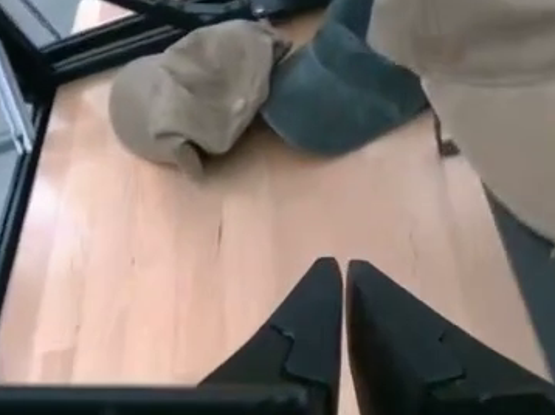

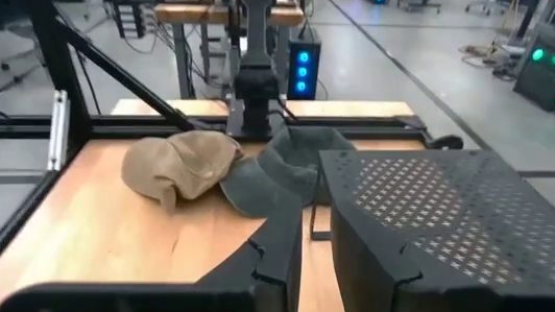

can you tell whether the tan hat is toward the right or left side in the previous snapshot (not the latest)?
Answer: left
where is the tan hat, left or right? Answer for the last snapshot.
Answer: left
